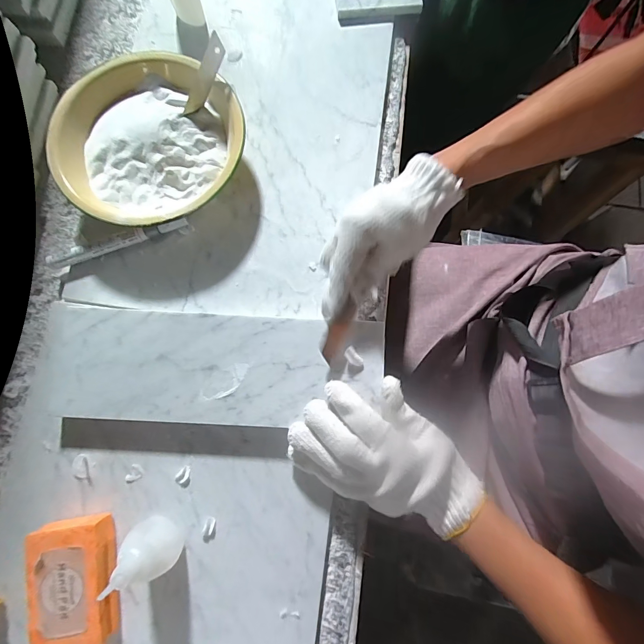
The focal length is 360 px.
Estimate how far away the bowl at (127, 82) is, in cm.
37.2
